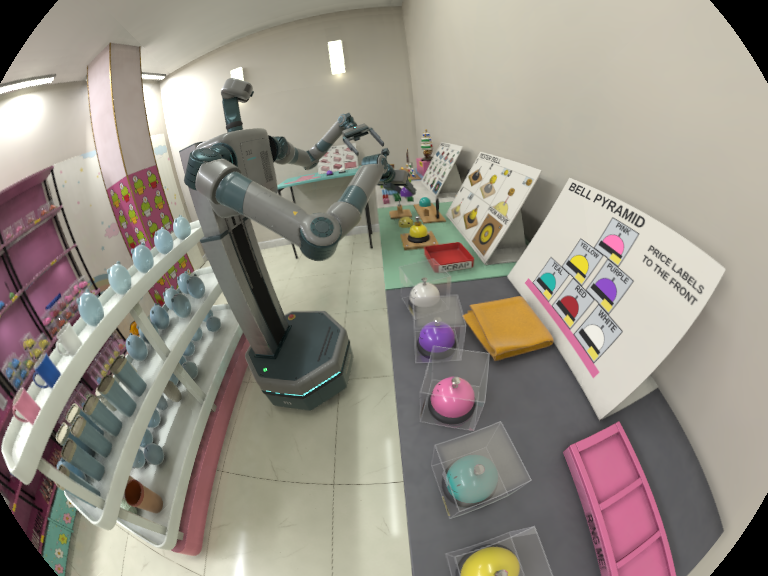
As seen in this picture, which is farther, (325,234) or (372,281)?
(372,281)

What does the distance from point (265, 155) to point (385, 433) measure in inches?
50.94

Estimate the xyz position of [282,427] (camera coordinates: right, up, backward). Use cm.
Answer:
(-52.4, -72.0, -115.2)

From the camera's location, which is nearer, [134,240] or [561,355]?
[561,355]

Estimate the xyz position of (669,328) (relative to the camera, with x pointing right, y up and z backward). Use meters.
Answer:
(0.405, -0.058, -0.209)

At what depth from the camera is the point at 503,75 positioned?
0.644 metres

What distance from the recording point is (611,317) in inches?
12.49

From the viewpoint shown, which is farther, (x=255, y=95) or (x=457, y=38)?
(x=255, y=95)

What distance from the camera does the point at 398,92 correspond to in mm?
2211

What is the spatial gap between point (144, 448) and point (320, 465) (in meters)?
0.891

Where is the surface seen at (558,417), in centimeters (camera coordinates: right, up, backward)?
(26.8, -19.9, -30.5)

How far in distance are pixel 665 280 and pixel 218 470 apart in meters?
1.714

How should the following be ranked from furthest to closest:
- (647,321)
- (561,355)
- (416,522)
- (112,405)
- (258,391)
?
(258,391), (112,405), (561,355), (647,321), (416,522)

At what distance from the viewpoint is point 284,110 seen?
2.230m

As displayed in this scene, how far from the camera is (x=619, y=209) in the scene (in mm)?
333

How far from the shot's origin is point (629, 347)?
269mm

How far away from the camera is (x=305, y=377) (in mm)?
1115

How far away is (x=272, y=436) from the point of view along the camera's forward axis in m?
1.105

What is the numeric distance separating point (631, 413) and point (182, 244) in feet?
5.412

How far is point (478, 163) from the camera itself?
0.873 meters

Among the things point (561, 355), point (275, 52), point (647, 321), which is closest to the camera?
point (647, 321)

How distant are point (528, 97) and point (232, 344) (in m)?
1.840

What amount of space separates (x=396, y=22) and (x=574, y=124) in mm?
2721
